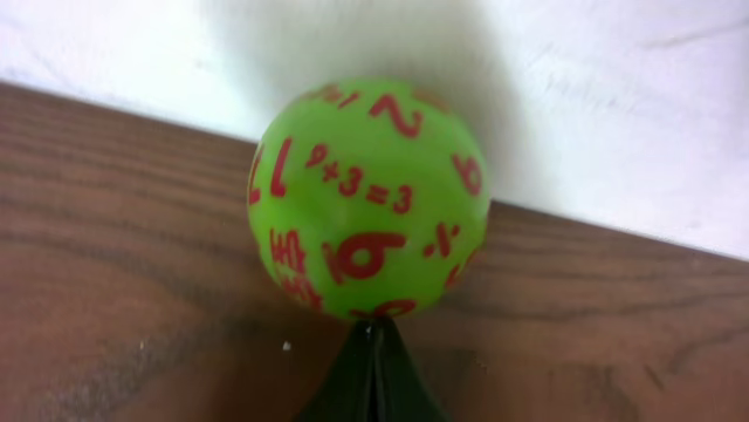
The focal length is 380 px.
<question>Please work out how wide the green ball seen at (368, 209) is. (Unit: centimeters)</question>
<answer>5.9</answer>
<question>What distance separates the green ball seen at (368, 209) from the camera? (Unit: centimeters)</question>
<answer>7.9</answer>
